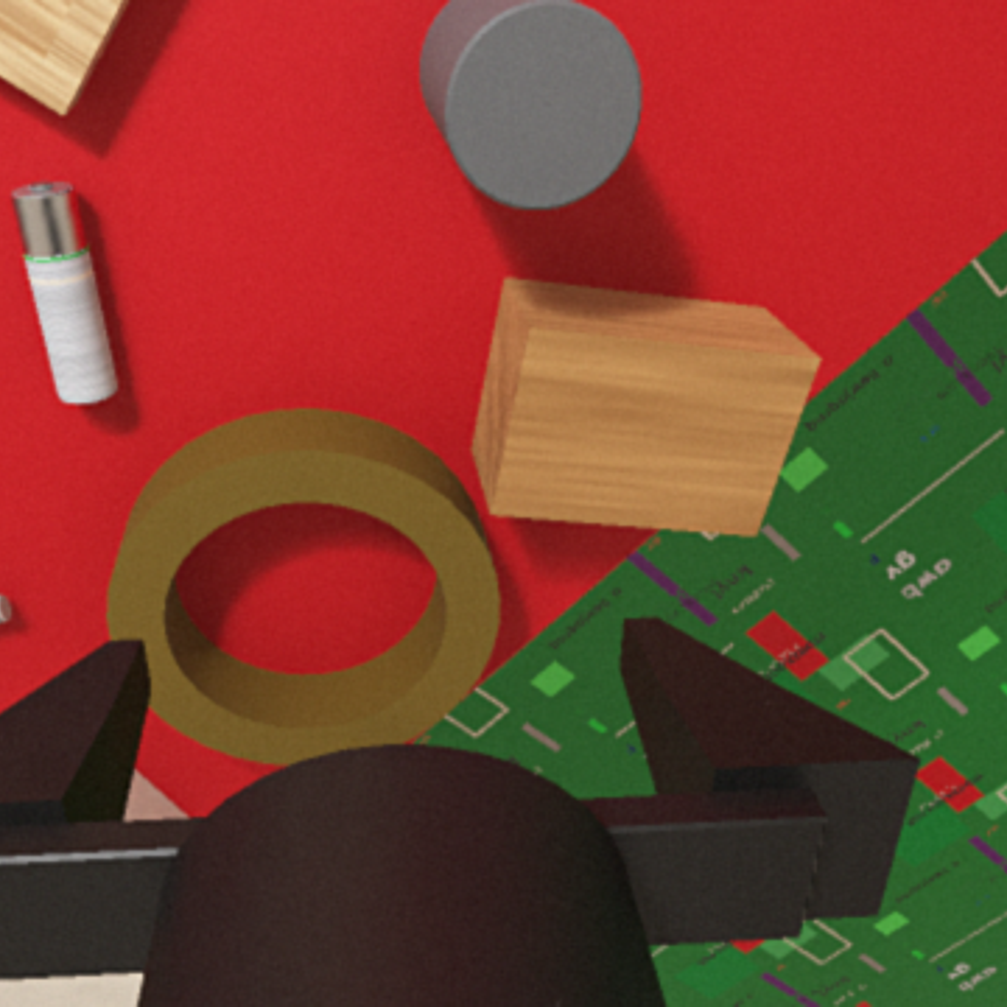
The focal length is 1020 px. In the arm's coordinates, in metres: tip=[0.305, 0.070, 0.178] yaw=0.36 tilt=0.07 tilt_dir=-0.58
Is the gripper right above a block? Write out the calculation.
Block: at (636, 409)
Going straight down, the gripper lands at: (359, 387)
Error right in the picture ≈ 0.064 m
Error up in the picture ≈ 0.006 m (measured parallel to the ground, though from here the point appears below the landing spot)
Picture right, in the arm's axes = (cos(yaw), sin(yaw)) = (cos(0.36), sin(0.36)) = (0.936, 0.352)
Picture up, in the arm's axes = (-sin(yaw), cos(yaw)) = (-0.352, 0.936)
Move = error right · picture right + error up · picture up = 0.064 · (0.936, 0.352) + 0.006 · (-0.352, 0.936) = (0.058, 0.028) m
Goal = tip + move = (0.305, 0.070) + (0.058, 0.028) = (0.363, 0.098) m
Length of the move = √(0.058² + 0.028²) = 0.064 m
Lined up (within 0.02 m)? 0.064 ≥ 0.02, so no
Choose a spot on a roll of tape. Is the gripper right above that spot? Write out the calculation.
Roll of tape: at (306, 471)
Going straight down, the gripper lands at: (359, 387)
Error right in the picture ≈ -0.015 m
Error up in the picture ≈ -0.011 m
Picture right, in the arm's axes = (cos(yaw), sin(yaw)) = (cos(0.36), sin(0.36)) = (0.936, 0.352)
Picture up, in the arm's axes = (-sin(yaw), cos(yaw)) = (-0.352, 0.936)
Move = error right · picture right + error up · picture up = -0.015 · (0.936, 0.352) + (-0.011) · (-0.352, 0.936) = (-0.010, -0.016) m
Goal = tip + move = (0.305, 0.070) + (-0.010, -0.016) = (0.295, 0.054) m
Length of the move = √((-0.010)² + (-0.016)²) = 0.019 m
Lined up (within 0.02 m)? 0.019 < 0.02, so yes
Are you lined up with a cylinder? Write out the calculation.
Cylinder: at (532, 96)
Going straight down, the gripper lands at: (359, 387)
Error right in the picture ≈ 0.033 m
Error up in the picture ≈ 0.079 m
Picture right, in the arm's axes = (cos(yaw), sin(yaw)) = (cos(0.36), sin(0.36)) = (0.936, 0.352)
Picture up, in the arm's axes = (-sin(yaw), cos(yaw)) = (-0.352, 0.936)
Move = error right · picture right + error up · picture up = 0.033 · (0.936, 0.352) + 0.079 · (-0.352, 0.936) = (0.003, 0.086) m
Goal = tip + move = (0.305, 0.070) + (0.003, 0.086) = (0.308, 0.156) m
Length of the move = √(0.003² + 0.086²) = 0.086 m
Lined up (within 0.02 m)? 0.086 ≥ 0.02, so no
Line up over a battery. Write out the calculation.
Battery: at (65, 289)
Going straight down, the gripper lands at: (359, 387)
Error right in the picture ≈ -0.066 m
Error up in the picture ≈ 0.034 m
Picture right, in the arm's axes = (cos(yaw), sin(yaw)) = (cos(0.36), sin(0.36)) = (0.936, 0.352)
Picture up, in the arm's axes = (-sin(yaw), cos(yaw)) = (-0.352, 0.936)
Move = error right · picture right + error up · picture up = -0.066 · (0.936, 0.352) + 0.034 · (-0.352, 0.936) = (-0.074, 0.009) m
Goal = tip + move = (0.305, 0.070) + (-0.074, 0.009) = (0.231, 0.079) m
Length of the move = √((-0.074)² + 0.009²) = 0.075 m
Lined up to begin with (within 0.02 m)? 0.075 ≥ 0.02, so no
